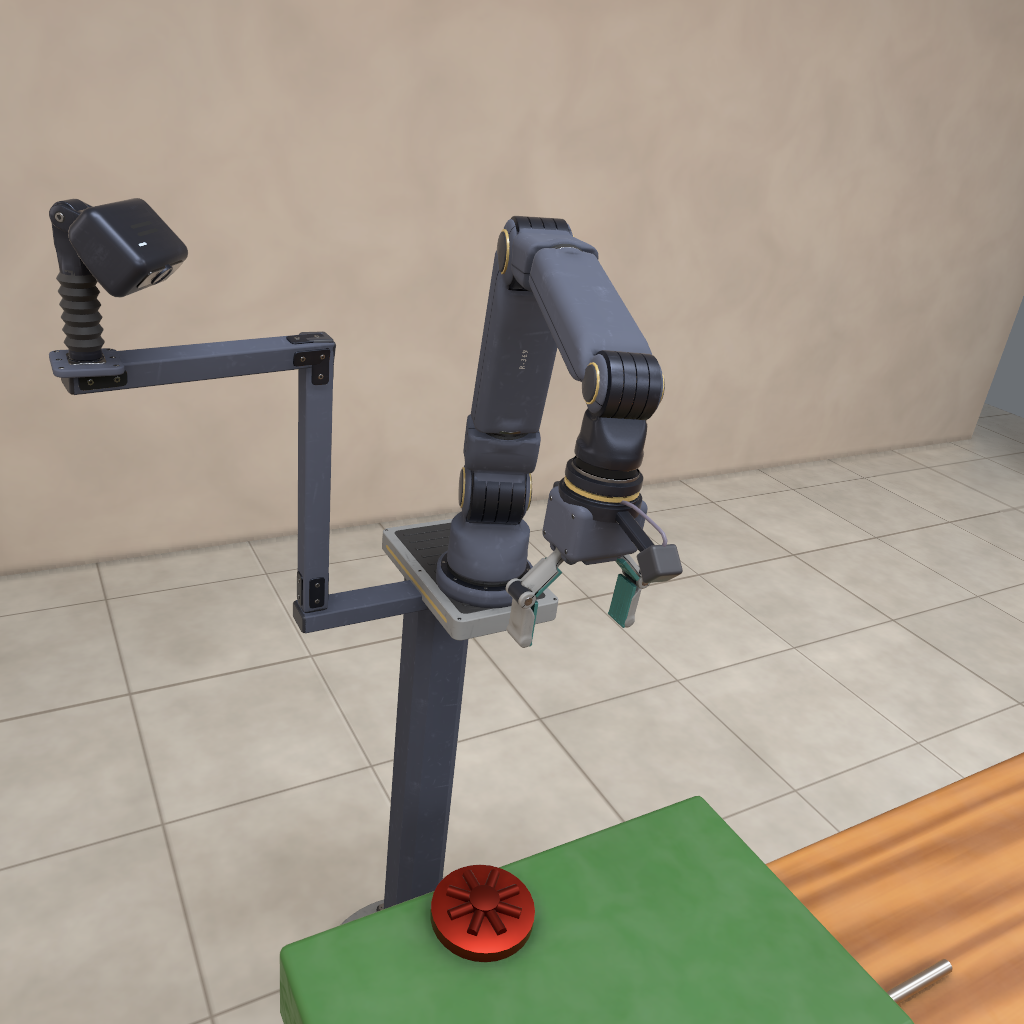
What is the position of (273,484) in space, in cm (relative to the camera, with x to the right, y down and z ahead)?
(-84.9, -9.8, 313.6)

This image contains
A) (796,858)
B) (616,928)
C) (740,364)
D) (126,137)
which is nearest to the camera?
(616,928)

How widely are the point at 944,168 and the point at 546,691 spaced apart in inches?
126.30

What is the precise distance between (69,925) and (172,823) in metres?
0.299

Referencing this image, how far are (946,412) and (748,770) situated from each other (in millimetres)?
3371

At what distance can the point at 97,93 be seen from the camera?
2.375 metres

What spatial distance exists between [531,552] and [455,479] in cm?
44.3

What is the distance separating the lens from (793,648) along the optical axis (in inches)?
116.34

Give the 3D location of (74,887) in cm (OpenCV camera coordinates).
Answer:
(-91.1, 78.2, 183.4)

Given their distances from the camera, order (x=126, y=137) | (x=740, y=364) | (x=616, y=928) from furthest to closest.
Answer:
(x=740, y=364)
(x=126, y=137)
(x=616, y=928)

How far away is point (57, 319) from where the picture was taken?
256.9 centimetres

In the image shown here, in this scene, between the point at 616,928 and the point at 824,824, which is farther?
the point at 824,824

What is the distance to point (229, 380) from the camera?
2.894 meters

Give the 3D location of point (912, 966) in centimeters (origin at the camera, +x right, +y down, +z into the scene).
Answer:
(42.1, 47.7, 92.5)

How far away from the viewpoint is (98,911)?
5.876ft

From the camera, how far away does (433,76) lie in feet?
9.127

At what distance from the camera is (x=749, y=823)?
2.213m

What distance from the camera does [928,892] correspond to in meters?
1.017

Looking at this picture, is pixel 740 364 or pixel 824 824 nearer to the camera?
pixel 824 824

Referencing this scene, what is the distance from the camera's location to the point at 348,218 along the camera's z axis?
284.9 centimetres

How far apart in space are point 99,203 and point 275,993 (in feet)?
6.862

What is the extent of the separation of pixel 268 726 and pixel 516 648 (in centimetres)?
80.6
